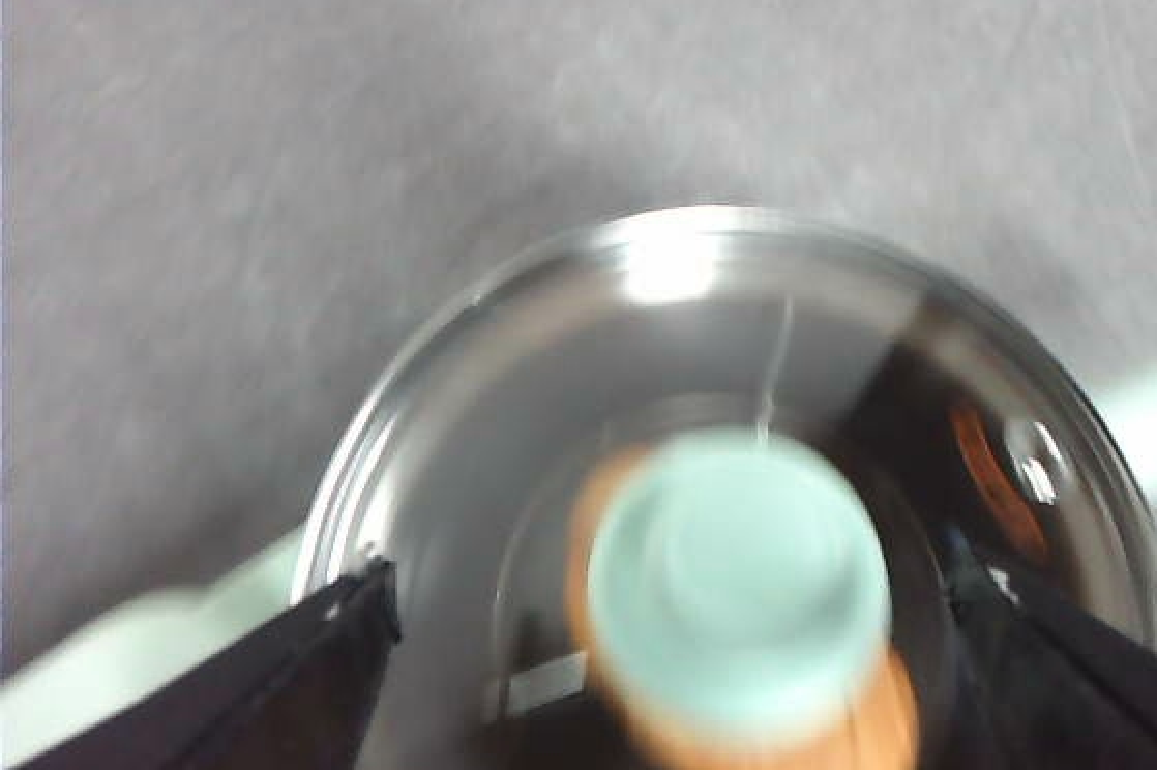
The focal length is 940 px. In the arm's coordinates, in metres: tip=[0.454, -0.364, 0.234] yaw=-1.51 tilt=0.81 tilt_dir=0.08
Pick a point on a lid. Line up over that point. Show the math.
Lid: pixel (903, 402)
Where the gripper would land: (687, 597)
Error right in the picture ≈ 0.046 m
Error up in the picture ≈ 0.051 m
Picture right, in the arm's axes = (cos(yaw), sin(yaw)) = (cos(-1.51), sin(-1.51)) = (0.061, -0.998)
Picture up, in the arm's axes = (-sin(yaw), cos(yaw)) = (0.998, 0.061)
Move = error right × picture right + error up × picture up = 0.046 × (0.061, -0.998) + 0.051 × (0.998, 0.061) = (0.054, -0.043) m
Goal = tip + move = (0.454, -0.364) + (0.054, -0.043) = (0.508, -0.407) m
Length of the move = √(0.054² + (-0.043)²) = 0.069 m
Lined up already (within 0.02 m)? 0.069 ≥ 0.02, so no
